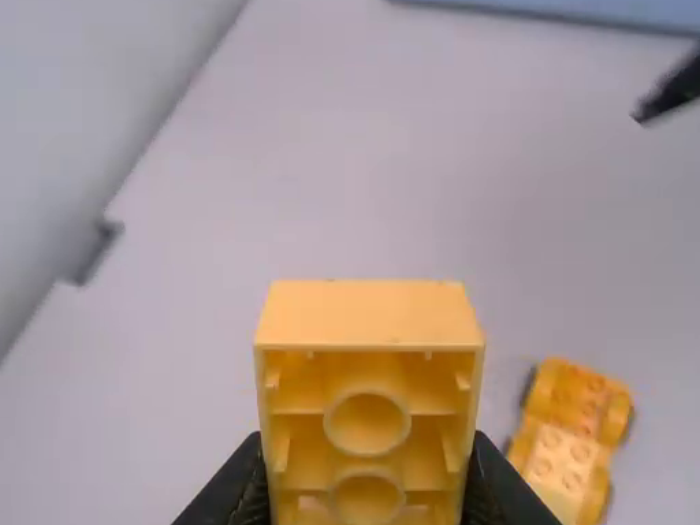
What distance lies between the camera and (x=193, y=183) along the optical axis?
0.484 m

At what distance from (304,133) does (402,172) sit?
104mm

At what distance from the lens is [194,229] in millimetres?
458

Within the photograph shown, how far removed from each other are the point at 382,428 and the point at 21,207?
1.487 ft

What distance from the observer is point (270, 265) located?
1.399ft

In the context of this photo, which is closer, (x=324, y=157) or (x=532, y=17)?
(x=324, y=157)

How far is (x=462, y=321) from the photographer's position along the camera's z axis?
7.9 centimetres

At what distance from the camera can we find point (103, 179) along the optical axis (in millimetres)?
505

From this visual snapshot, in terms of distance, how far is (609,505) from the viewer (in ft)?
1.004

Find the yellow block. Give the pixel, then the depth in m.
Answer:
[367,316], 0.079 m

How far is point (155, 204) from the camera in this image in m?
0.481

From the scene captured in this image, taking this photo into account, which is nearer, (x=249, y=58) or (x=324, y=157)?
(x=324, y=157)

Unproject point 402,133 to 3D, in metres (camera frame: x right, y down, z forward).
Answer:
(0.046, -0.113, 0.469)

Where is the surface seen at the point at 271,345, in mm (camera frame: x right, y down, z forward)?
(-11, 12, 75)

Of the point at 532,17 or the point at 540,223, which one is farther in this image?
the point at 532,17

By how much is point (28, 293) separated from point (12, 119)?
0.146 m

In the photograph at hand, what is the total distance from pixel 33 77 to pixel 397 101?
29.9 centimetres

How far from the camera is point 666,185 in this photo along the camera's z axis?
15.79 inches
